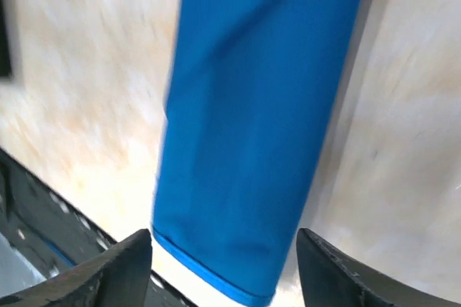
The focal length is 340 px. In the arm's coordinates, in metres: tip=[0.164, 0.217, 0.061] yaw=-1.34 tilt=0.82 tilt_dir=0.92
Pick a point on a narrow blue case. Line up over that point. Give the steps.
Narrow blue case: at (261, 48)
Spot straight below the gripper: (254, 216)
Gap right in the image ≈ 0.004 m
Gap up in the image ≈ 0.079 m
Image right, in the arm's axes = (cos(yaw), sin(yaw)) = (cos(-1.34), sin(-1.34)) = (0.229, -0.973)
Image up, in the arm's axes = (-sin(yaw), cos(yaw)) = (0.973, 0.229)
Move = gap right * image right + gap up * image up = 0.004 * (0.229, -0.973) + 0.079 * (0.973, 0.229) = (0.078, 0.014) m
Goal = tip + move = (0.164, 0.217) + (0.078, 0.014) = (0.242, 0.231) m
Distance to move = sqrt(0.078^2 + 0.014^2) = 0.079 m
Lined up already (within 0.02 m)? 0.079 >= 0.02, so no
